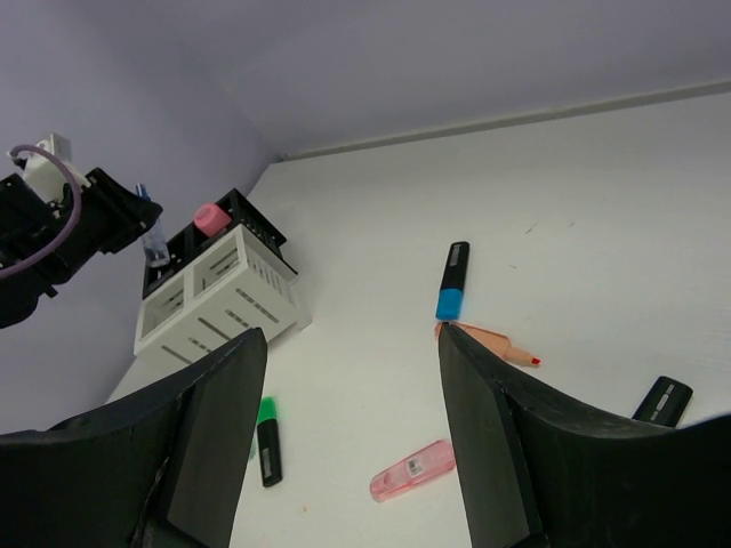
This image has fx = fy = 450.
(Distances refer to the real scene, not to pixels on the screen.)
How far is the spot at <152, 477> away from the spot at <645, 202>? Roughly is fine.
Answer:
around 50cm
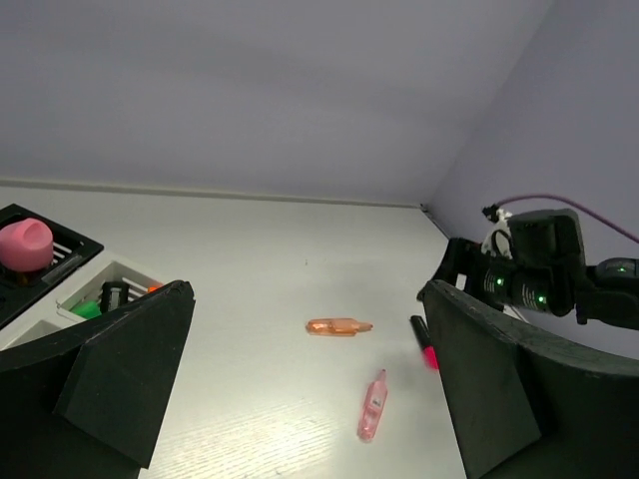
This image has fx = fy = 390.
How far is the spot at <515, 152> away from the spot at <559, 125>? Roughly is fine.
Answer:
around 11cm
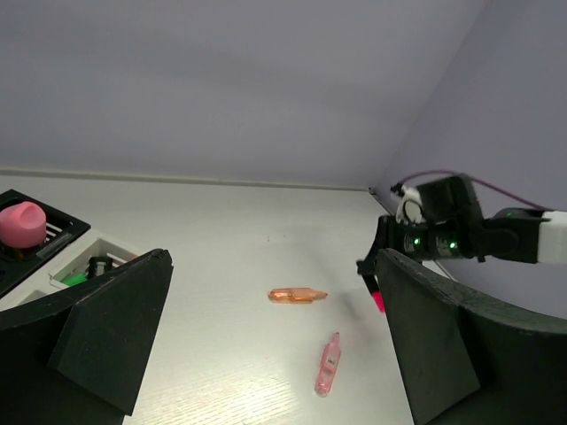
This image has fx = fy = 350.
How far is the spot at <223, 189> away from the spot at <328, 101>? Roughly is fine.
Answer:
around 34cm
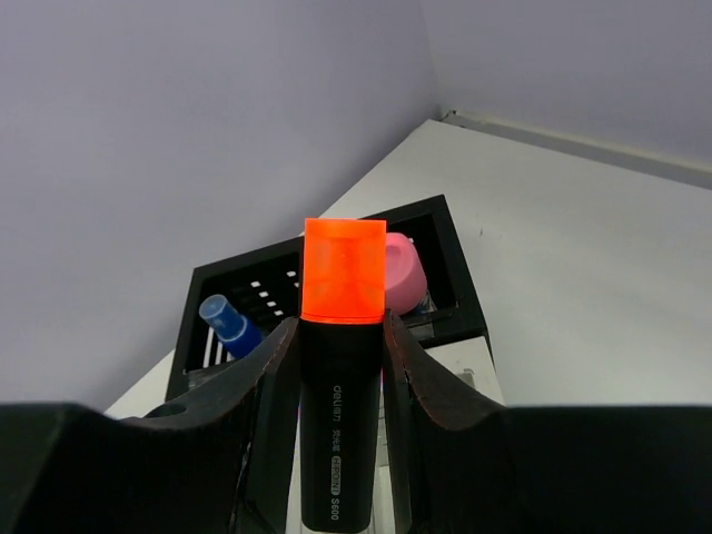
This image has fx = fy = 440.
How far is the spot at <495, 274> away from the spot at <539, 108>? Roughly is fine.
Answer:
around 24cm
